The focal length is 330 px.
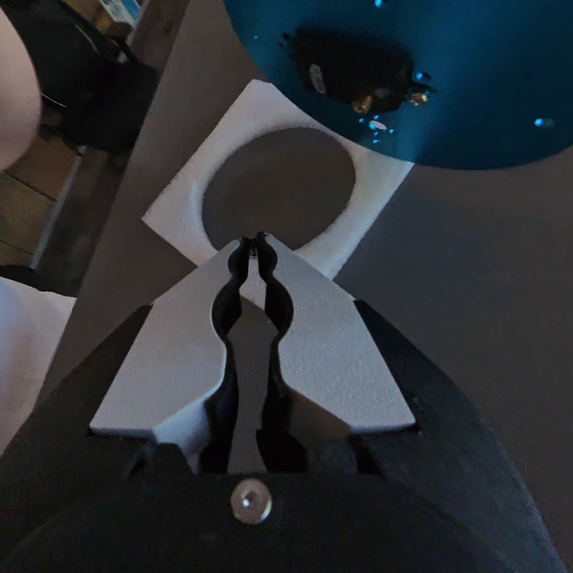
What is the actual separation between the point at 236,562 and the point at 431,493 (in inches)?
1.29

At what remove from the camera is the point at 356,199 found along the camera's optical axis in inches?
6.71

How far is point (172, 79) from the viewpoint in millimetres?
267

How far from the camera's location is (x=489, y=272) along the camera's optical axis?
0.147 metres

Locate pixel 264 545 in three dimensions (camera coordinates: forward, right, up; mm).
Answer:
(48, -3, -35)

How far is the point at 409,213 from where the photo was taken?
0.166 meters

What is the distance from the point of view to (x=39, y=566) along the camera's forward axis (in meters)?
0.043

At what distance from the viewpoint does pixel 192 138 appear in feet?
0.765

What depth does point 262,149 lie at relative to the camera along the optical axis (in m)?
0.203

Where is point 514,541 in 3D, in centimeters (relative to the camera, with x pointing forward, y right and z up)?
(5.5, 3.3, -3.7)

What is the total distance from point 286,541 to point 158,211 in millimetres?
201

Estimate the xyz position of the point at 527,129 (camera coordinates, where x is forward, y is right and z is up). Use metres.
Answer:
(0.100, 0.068, 0.046)

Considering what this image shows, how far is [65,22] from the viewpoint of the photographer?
1.499m

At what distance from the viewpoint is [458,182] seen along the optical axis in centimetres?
16.4
